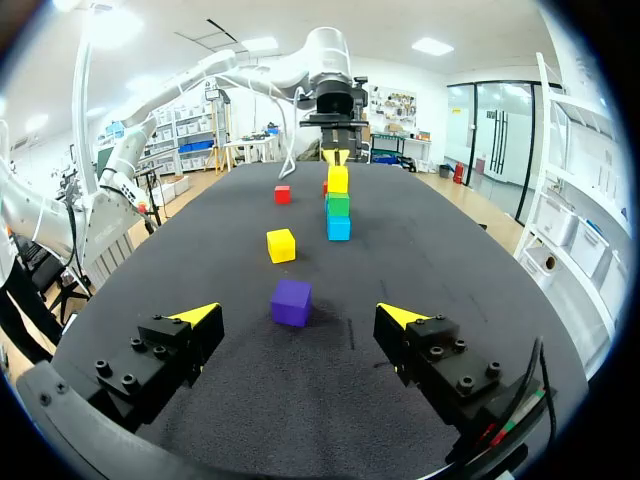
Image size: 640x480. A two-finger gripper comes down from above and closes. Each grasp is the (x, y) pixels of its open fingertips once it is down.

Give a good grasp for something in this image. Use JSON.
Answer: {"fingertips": [[267, 304], [320, 315]]}

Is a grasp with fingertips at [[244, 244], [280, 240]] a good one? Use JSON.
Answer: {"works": false, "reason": "slips"}

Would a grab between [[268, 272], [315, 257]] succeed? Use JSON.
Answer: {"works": false, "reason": "misses"}

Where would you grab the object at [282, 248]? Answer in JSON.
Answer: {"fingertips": [[261, 254], [300, 248]]}

